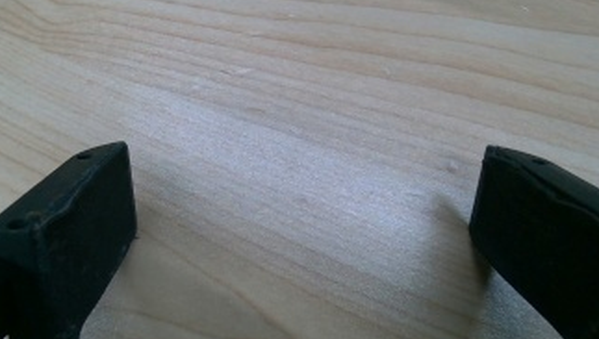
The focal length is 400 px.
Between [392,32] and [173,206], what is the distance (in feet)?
0.282

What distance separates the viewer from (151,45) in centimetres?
12.1

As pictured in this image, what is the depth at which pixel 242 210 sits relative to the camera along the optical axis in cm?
10.3

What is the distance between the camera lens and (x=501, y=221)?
0.084 meters

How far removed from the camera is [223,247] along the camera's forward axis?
9.9cm

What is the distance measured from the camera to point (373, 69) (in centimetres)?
12.3

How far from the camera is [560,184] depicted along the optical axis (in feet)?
0.242

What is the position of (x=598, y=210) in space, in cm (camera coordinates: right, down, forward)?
(4.6, 0.6, 6.6)

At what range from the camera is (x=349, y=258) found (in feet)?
0.327

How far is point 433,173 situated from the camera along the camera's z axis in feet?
0.362

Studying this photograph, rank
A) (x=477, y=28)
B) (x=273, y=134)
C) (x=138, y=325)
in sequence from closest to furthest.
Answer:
(x=138, y=325) → (x=273, y=134) → (x=477, y=28)

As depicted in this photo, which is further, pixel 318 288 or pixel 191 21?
pixel 191 21

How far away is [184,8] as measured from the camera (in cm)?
12.8

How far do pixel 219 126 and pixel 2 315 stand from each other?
6.8 cm

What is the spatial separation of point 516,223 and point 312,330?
4.8 cm

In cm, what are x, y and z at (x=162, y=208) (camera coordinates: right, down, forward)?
(-3.5, 1.0, 10.1)

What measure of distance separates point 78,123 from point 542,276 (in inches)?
4.54

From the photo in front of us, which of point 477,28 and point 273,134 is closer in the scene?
point 273,134

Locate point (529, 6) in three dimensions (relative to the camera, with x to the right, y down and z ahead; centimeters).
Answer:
(7.6, -5.5, 13.7)

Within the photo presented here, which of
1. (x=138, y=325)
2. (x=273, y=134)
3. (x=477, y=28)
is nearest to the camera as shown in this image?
(x=138, y=325)

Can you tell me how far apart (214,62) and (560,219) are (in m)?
0.095

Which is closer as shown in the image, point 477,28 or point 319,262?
point 319,262
